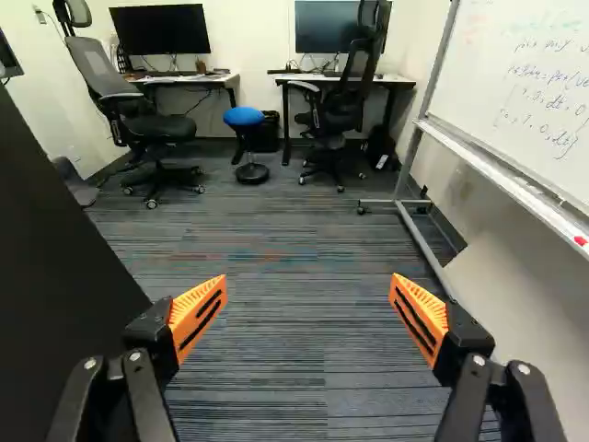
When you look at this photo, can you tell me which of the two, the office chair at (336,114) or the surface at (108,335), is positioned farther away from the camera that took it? office chair at (336,114)
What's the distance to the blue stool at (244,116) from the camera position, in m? 1.65
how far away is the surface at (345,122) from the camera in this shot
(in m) 1.70
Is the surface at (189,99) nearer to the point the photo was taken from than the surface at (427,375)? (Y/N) N
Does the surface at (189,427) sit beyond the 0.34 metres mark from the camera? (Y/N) Y
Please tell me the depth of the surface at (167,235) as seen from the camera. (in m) 1.48
